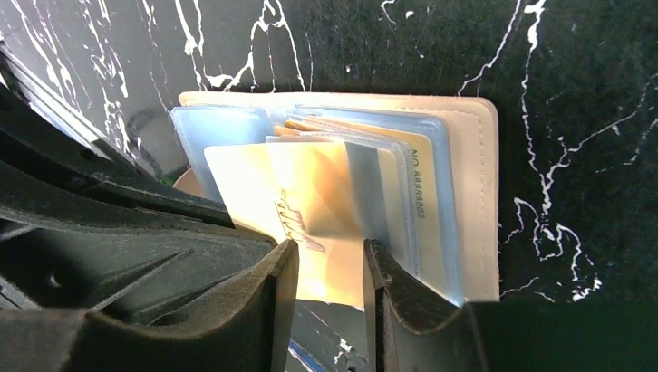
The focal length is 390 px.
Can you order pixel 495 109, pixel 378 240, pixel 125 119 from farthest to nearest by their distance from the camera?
pixel 125 119 → pixel 378 240 → pixel 495 109

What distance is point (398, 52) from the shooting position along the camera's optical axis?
0.114 meters

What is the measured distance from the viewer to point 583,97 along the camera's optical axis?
3.39 inches

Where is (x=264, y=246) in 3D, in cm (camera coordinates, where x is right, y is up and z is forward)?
(-2.6, -2.5, 16.1)

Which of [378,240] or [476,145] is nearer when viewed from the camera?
[476,145]

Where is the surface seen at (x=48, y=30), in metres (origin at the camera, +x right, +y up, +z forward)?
(-0.219, 0.122, 0.321)

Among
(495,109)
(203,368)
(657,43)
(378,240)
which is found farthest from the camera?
(378,240)

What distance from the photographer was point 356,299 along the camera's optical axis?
171 millimetres

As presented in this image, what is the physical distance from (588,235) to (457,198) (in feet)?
0.117

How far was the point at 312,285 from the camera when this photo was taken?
176 millimetres

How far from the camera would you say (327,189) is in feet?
0.472

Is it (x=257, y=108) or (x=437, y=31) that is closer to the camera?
(x=437, y=31)

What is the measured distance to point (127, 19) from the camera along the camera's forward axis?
0.220m

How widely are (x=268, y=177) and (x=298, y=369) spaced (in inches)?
8.59

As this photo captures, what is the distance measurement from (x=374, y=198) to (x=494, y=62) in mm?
58

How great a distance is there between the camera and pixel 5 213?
0.120 m

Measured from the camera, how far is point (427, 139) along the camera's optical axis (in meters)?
0.112

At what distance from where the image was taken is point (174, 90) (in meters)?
0.223

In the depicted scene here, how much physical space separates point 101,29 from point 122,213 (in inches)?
6.43

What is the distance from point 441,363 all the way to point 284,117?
0.407 ft

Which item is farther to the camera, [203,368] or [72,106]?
[72,106]

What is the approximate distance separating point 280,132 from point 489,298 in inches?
3.86

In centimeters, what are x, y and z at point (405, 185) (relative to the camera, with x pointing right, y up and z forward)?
(2.4, 0.0, 12.3)
